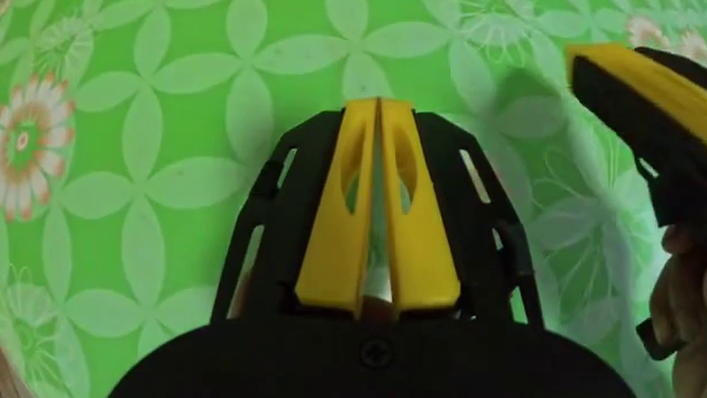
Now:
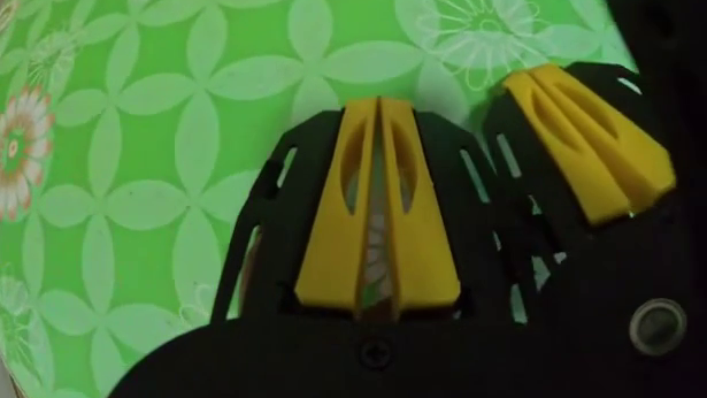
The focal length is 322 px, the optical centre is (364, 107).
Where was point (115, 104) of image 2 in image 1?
[150, 84]
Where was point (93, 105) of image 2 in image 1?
[123, 87]
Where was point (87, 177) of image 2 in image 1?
[123, 162]
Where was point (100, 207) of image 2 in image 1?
[142, 191]
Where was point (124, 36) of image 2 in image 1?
[151, 18]
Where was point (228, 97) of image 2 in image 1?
[277, 72]
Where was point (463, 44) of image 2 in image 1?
[481, 24]
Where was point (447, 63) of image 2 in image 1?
[471, 41]
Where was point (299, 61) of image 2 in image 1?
[343, 39]
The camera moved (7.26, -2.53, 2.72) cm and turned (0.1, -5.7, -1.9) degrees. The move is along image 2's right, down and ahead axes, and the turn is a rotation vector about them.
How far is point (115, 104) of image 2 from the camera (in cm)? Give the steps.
Match in image 1: (150, 84)
Lens distortion: too large to triangulate
Depth: about 27.5 cm
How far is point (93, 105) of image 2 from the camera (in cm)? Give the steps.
Match in image 1: (123, 87)
Lens distortion: too large to triangulate
Depth: about 27.5 cm
